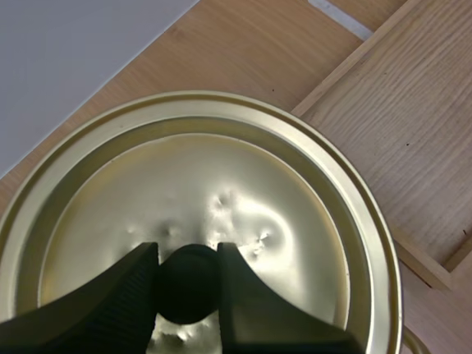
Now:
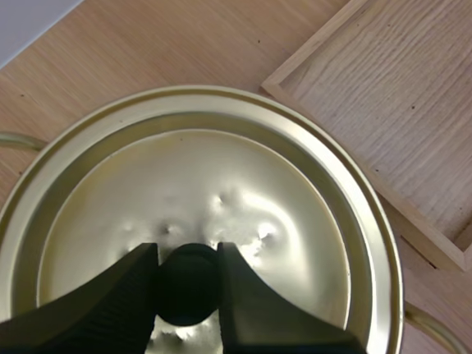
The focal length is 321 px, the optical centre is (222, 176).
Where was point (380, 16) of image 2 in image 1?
[377, 66]
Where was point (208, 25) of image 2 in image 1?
[231, 78]
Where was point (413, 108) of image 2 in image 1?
[407, 145]
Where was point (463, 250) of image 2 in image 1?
[449, 271]
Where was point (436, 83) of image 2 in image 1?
[429, 122]
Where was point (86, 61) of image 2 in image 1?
hidden
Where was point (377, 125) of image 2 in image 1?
[375, 160]
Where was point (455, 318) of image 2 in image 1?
[450, 333]
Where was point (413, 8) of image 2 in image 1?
[407, 58]
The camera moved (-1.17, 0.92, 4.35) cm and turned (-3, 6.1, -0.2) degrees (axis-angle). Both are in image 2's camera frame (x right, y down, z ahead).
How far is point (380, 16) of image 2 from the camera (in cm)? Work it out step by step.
Same point in image 1: (377, 66)
Lens distortion: small
Without the rotation = (377, 66) rotated by (3, -6.1, 0.2) degrees = (340, 53)
Shift in x = 340 − 380 = -40 px
Pixels from centre = 340 − 222 = 118 px
Depth = (focal length × move right − pixels from centre × move ahead) / shift = (321 × (-1.17) − 118 × 4.35) / (-40) = (-375.57 − 513.3) / (-40) = -888.87 / (-40) = 22.2 cm
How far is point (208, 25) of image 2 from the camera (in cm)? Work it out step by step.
Same point in image 1: (231, 78)
Lens distortion: small
Without the rotation = (231, 78) rotated by (3, -6.1, 0.2) degrees = (197, 59)
Shift in y = 59 − 25 = 34 px
Pixels from centre = 59 − 176 = -117 px
Depth = (focal length × move down − pixels from centre × move ahead) / shift = (321 × 0.92 − (-117) × 4.35) / 34 = (295.32 − (-508.95)) / 34 = 804.27 / 34 = 23.7 cm
